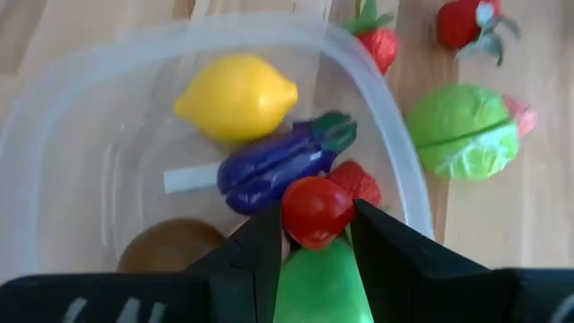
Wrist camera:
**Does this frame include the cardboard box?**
Nope.

**Where in the image do you see the purple eggplant, and how far from the camera (in metres)? If something is missing from the image, reply "NOT_FOUND".**
(279, 166), 0.129 m

**Give the depth of point (176, 196) relative to the camera.**
0.160 m.

**Estimate the distance from the camera to point (287, 157).**
0.130 m.

**Where in the image do you see the brown kiwi, and how far from the camera (in metres)? If something is missing from the image, reply "NOT_FOUND".**
(171, 247), 0.110 m

**Give the pixel coordinates of a yellow lemon. If something is missing from the image, reply "NOT_FOUND".**
(235, 97)

**What's the length of the vector from the small red tomato at pixel (314, 211) to point (393, 78)? If something is missing from the image, reply "NOT_FOUND".**
0.118 m.

